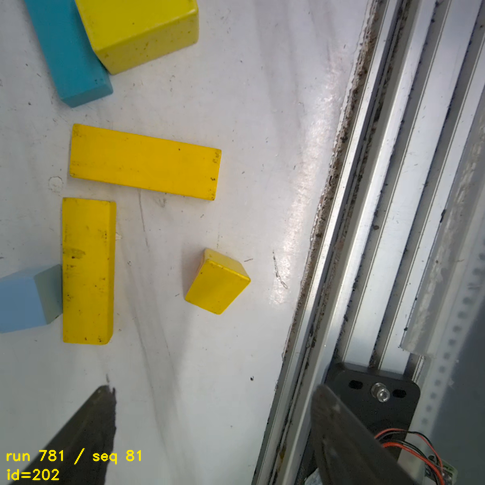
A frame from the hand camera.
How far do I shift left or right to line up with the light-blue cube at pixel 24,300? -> 0.106 m to the left.
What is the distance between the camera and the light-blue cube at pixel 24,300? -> 0.158 m.
